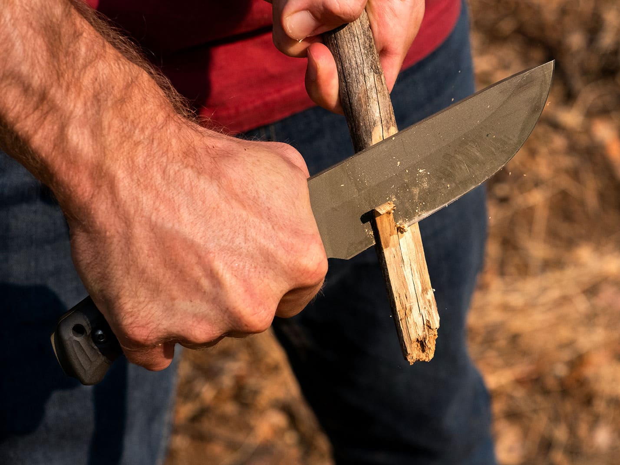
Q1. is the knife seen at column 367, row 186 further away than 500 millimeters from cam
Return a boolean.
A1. False

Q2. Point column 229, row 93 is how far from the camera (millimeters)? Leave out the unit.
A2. 465

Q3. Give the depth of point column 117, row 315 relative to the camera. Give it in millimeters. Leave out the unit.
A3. 375

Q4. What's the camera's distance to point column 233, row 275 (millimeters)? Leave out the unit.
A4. 376

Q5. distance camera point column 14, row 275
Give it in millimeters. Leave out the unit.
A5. 456

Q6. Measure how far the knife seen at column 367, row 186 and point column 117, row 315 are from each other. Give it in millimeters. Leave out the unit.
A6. 120

